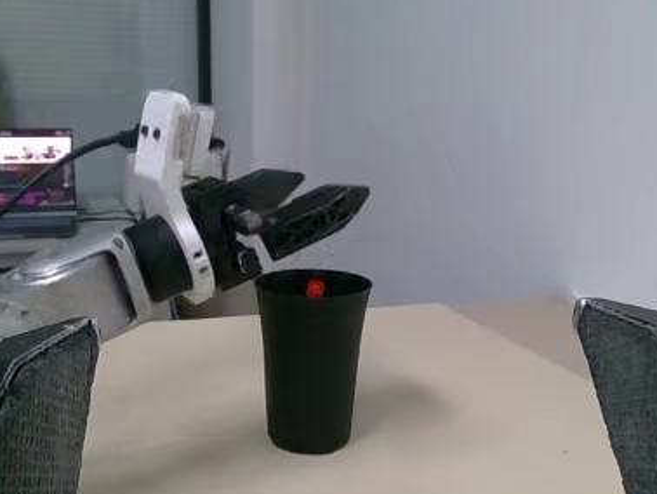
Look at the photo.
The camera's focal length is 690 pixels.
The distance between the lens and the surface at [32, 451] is 7.0 centimetres.
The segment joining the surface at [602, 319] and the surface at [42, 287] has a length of 30.9 centimetres.
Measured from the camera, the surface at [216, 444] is 46.7 centimetres away.
